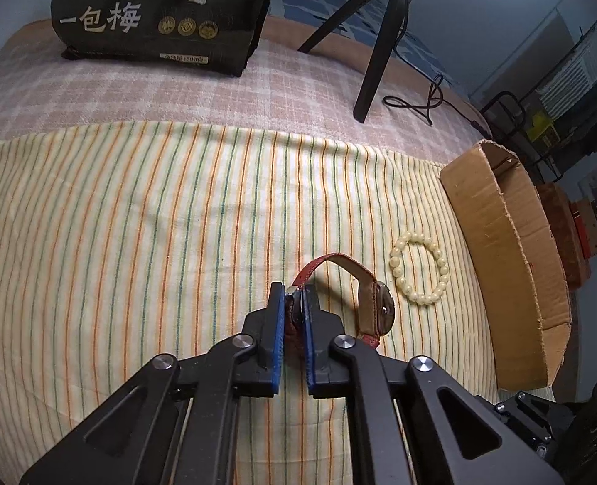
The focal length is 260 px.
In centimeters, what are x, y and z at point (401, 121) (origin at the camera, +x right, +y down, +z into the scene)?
(12.3, -14.1, 26.0)

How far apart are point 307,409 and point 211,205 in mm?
128

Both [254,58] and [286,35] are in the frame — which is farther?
[286,35]

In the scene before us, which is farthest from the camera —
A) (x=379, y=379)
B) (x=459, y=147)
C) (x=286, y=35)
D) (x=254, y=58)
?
(x=459, y=147)

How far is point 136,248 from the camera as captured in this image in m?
0.117

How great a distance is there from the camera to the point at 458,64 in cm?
122.8

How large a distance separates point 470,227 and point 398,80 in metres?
0.251

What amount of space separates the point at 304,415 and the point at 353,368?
7.8 centimetres

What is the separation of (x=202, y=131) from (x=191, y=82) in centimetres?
6.6

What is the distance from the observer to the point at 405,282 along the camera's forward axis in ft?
0.559

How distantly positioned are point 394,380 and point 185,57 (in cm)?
25.8

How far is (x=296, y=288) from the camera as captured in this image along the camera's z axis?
4.81 inches

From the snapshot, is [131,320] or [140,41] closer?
[131,320]

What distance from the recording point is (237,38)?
0.155 metres

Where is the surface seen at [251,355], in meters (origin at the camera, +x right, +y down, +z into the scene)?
(-0.015, 0.037, 0.077)

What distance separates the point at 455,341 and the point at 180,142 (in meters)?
0.255

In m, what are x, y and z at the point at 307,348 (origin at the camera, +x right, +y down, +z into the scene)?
(0.003, 0.036, 0.081)

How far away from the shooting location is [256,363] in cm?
7.4

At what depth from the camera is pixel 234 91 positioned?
184 mm

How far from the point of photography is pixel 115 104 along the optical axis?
0.451ft

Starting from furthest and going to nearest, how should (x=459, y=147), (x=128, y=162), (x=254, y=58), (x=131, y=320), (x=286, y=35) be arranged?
(x=459, y=147) → (x=286, y=35) → (x=254, y=58) → (x=128, y=162) → (x=131, y=320)

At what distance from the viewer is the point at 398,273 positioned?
0.171 meters

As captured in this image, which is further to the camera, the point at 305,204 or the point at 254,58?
the point at 254,58
